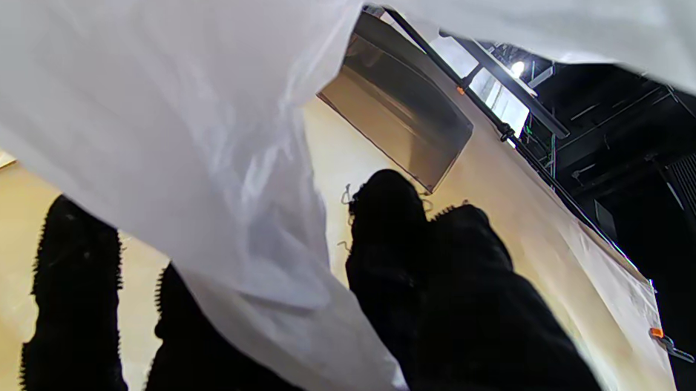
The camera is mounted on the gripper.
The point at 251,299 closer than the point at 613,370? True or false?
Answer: True
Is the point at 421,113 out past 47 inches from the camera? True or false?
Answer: False
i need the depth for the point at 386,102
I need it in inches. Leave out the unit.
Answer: 32.2
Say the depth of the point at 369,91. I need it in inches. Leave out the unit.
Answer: 32.1
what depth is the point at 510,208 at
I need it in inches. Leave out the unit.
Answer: 34.9
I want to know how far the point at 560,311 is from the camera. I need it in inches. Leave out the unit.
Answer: 31.6
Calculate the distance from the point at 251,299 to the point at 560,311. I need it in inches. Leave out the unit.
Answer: 33.5
